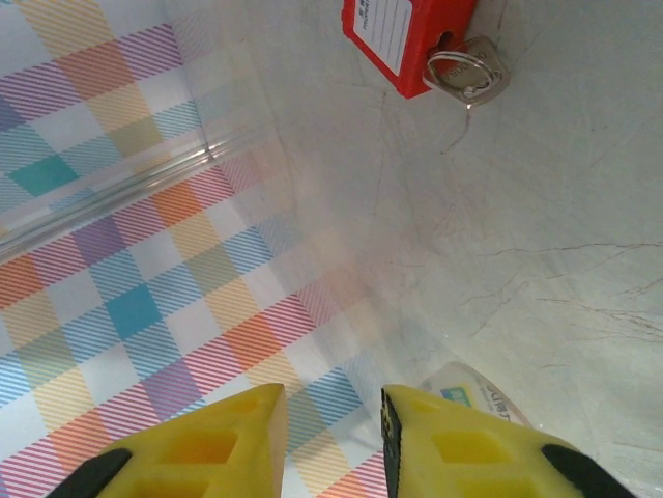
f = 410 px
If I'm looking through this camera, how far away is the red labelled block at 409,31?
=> Somewhere near 12.9 centimeters.
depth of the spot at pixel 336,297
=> Approximately 50.8 centimeters.
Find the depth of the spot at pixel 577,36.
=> The camera is 10.6 centimeters from the spot at pixel 577,36.
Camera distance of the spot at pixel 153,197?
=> The spot at pixel 153,197 sits about 90.0 centimeters away.
